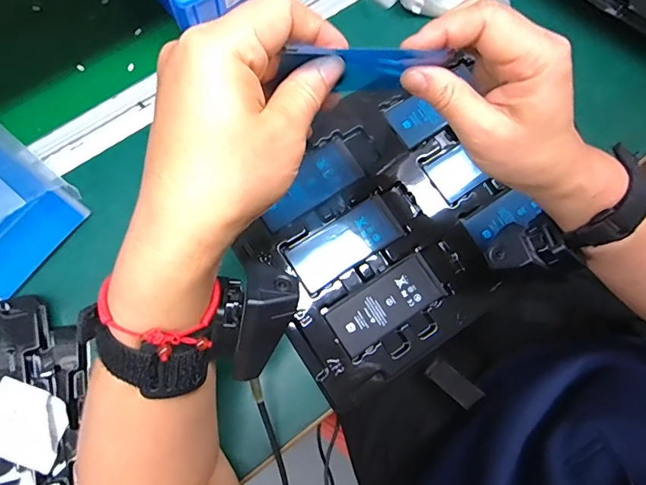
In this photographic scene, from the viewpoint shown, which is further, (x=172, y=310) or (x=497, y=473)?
(x=497, y=473)

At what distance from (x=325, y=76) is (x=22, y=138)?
310mm

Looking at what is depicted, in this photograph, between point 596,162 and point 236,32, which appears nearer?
point 236,32

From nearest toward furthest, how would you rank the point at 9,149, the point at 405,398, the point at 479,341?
the point at 9,149
the point at 405,398
the point at 479,341

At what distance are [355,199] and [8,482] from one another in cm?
33.4

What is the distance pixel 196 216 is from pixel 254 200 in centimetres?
2.4

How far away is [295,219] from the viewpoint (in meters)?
0.38

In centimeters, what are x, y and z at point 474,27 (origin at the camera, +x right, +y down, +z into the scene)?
(7.6, -10.7, 22.1)

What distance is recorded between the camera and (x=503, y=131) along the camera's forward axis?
0.786ft

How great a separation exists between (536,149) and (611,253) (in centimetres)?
11.3

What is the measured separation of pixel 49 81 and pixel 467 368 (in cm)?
53.9

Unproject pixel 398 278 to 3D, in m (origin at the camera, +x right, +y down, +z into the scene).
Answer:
(0.064, 0.031, 0.378)

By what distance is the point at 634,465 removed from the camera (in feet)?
0.79

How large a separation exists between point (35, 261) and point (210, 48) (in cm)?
28.7

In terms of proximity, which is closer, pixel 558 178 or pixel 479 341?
pixel 558 178

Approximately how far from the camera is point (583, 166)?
0.26m

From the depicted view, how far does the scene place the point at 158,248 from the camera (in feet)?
0.57

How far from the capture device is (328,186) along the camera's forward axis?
392 mm

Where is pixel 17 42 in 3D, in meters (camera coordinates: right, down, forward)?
(-0.288, -0.188, 0.409)

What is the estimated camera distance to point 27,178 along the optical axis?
0.34 meters

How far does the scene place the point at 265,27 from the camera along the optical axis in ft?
0.57

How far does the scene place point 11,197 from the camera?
0.32 m

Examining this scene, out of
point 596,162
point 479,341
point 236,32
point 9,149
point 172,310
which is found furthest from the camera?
point 479,341
